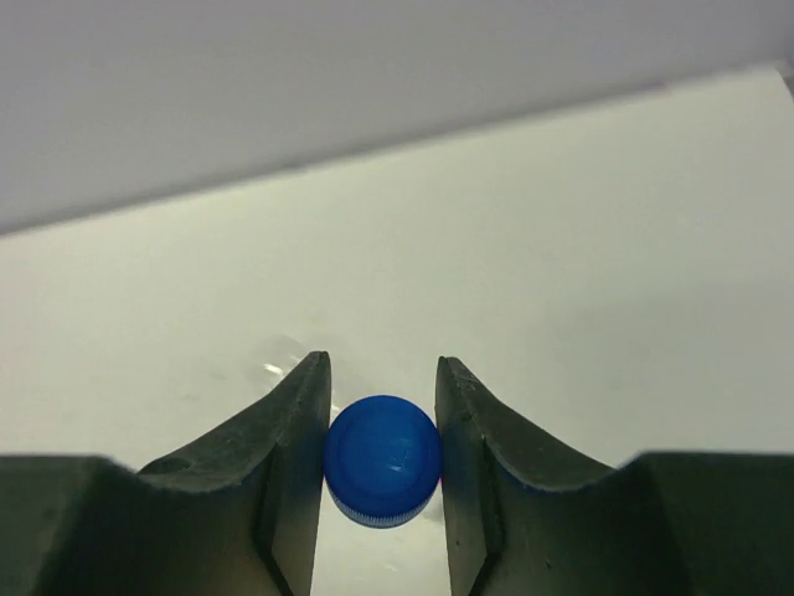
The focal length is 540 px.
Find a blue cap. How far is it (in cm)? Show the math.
Pixel: (383, 440)
Edge pixels: (382, 395), (382, 527)
Apparent span = 527 - 395 = 132 px
Physical span ≈ 3.0 cm
Distance = focal length · physical span / apparent span = 540 · 3.0 / 132 = 12.3 cm
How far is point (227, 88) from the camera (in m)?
0.565
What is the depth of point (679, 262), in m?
0.491
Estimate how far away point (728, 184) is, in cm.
51.0
